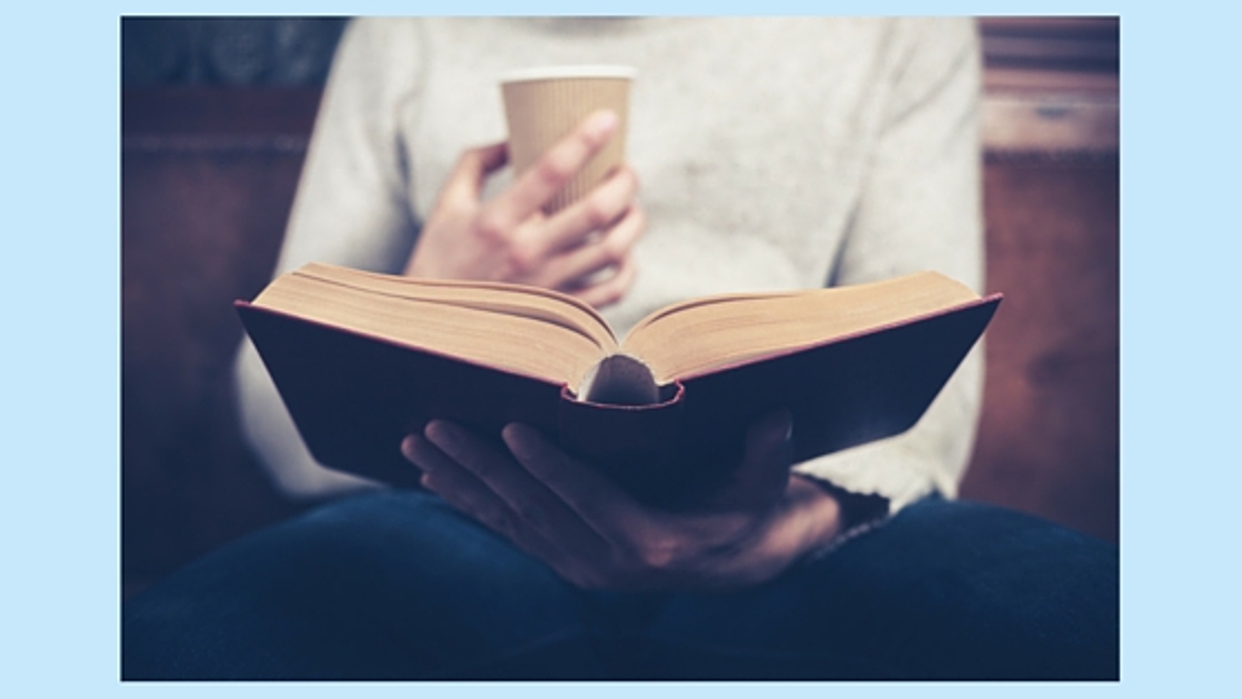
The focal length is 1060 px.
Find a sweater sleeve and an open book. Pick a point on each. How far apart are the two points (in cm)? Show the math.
Sweater sleeve: pixel (921, 238), depth ~ 71.3 cm
Open book: pixel (602, 378), depth ~ 43.1 cm
Gap across the image ~ 22.8 cm
Depth gap = 71.3 - 43.1 = 28.2 cm
Total distance = sqrt(gap across the image**2 + depth gap**2) = sqrt(22.8**2 + 28.2**2) = 36.3 cm
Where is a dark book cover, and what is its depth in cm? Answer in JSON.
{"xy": [608, 436], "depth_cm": 41.7}
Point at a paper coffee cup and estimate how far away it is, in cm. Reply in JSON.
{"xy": [562, 116], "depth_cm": 57.4}
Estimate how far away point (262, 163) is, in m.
0.96
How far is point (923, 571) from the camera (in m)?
0.56
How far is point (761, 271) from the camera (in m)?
0.75
